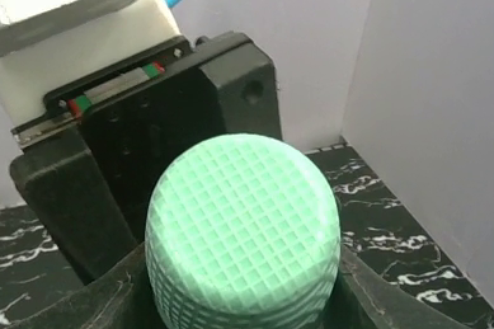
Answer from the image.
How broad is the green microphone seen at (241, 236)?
Roughly 0.047 metres

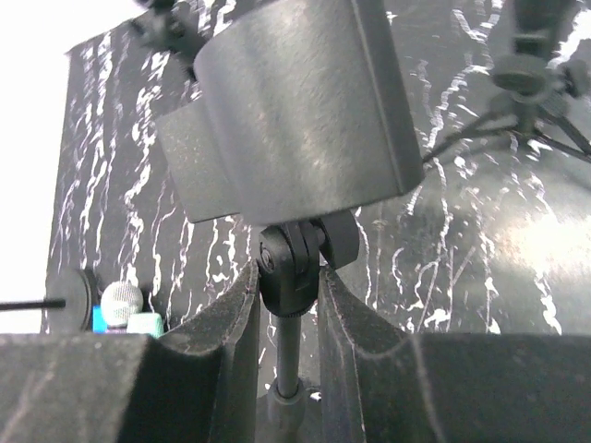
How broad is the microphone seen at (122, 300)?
Roughly 0.050 metres

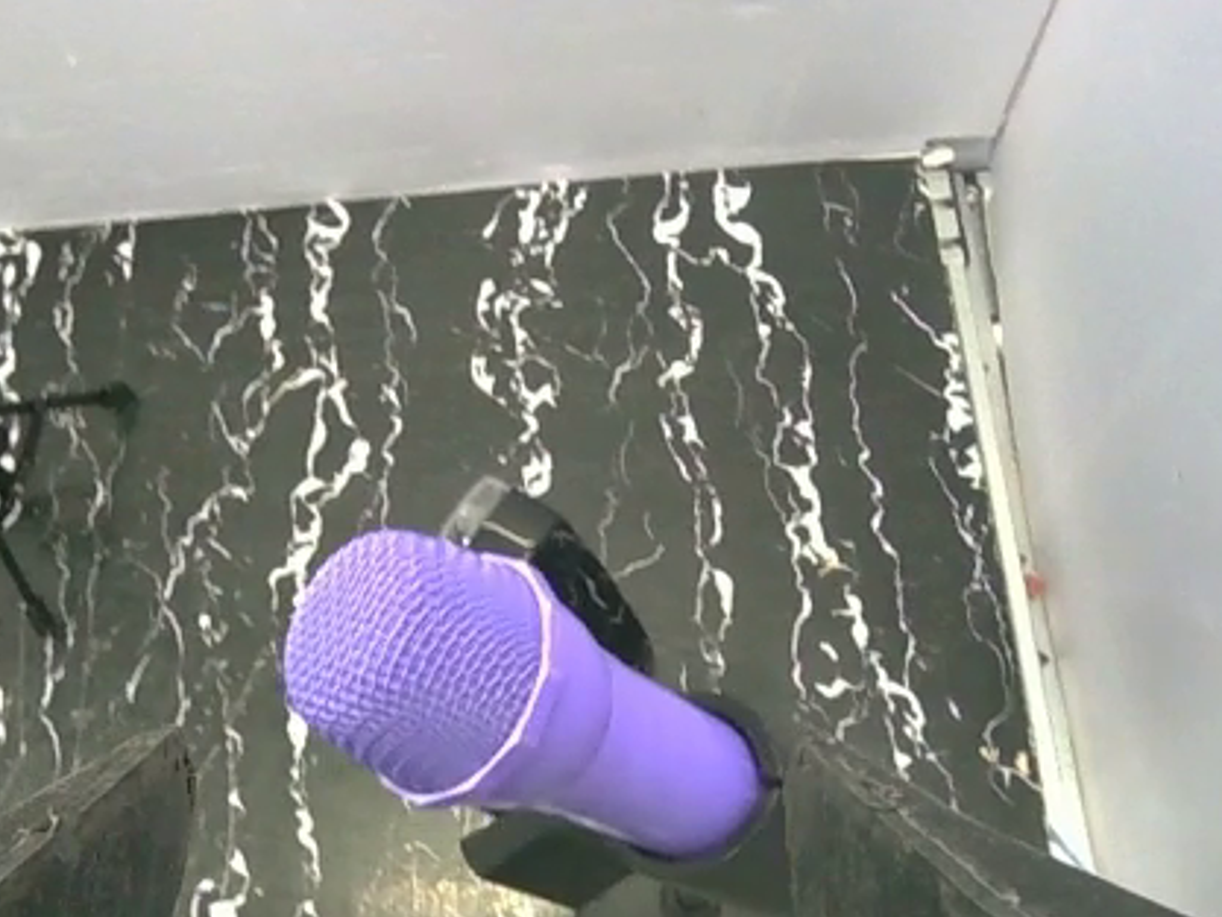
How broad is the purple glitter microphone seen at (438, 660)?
Roughly 0.042 metres

